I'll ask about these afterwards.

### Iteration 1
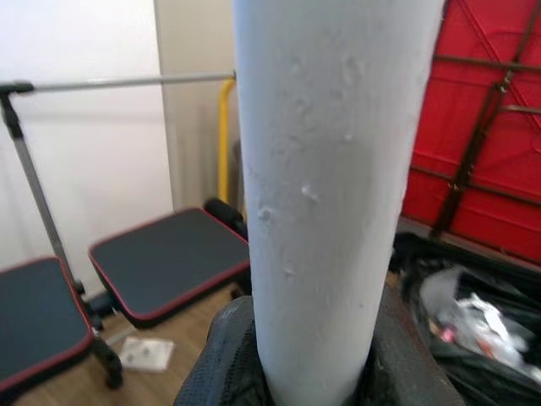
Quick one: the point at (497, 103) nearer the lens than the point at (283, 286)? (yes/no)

no

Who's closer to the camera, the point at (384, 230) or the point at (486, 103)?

the point at (384, 230)

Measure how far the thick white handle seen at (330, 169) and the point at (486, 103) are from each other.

138.8 centimeters

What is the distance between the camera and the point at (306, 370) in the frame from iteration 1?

6.4 centimeters

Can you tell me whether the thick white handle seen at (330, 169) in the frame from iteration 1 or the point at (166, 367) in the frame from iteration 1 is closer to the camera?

the thick white handle seen at (330, 169) in the frame from iteration 1


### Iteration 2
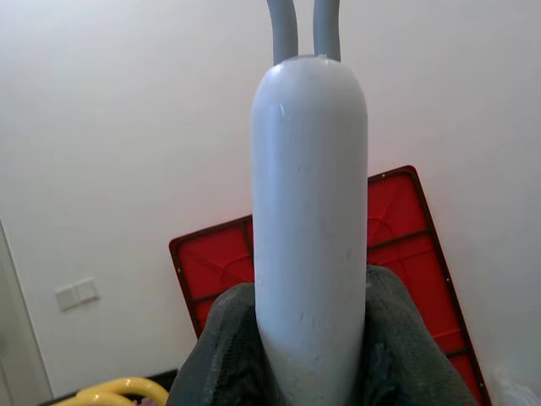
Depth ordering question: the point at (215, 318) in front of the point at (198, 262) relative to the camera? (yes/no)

yes

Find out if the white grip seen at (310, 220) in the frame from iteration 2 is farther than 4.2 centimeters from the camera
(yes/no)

yes


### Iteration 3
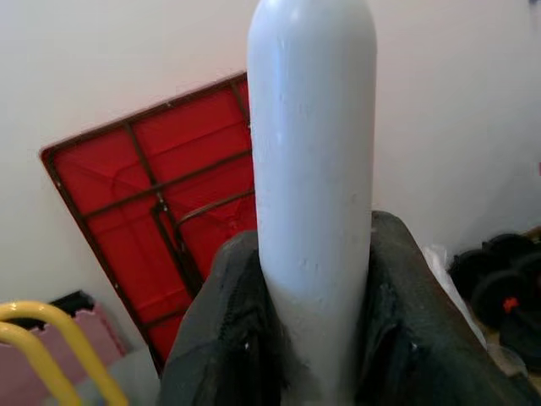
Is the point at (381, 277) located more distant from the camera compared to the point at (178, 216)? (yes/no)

no

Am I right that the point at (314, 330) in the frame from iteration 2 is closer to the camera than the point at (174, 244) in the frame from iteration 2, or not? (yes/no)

yes

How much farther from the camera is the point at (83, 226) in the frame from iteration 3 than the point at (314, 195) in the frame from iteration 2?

94.5 centimeters

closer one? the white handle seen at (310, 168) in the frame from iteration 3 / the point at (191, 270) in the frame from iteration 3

the white handle seen at (310, 168) in the frame from iteration 3

